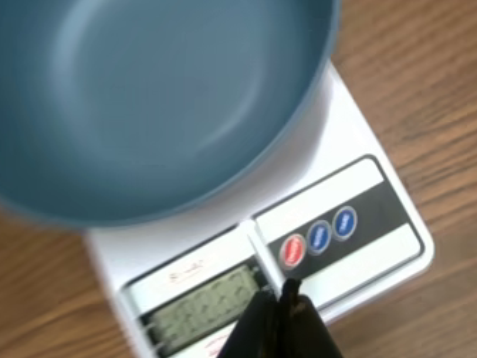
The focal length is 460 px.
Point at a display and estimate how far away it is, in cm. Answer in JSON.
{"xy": [210, 306], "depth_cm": 22.6}
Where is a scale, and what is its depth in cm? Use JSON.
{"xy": [315, 220], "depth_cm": 22.6}
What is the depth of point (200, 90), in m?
0.235
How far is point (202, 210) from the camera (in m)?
0.229
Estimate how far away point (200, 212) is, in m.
0.229
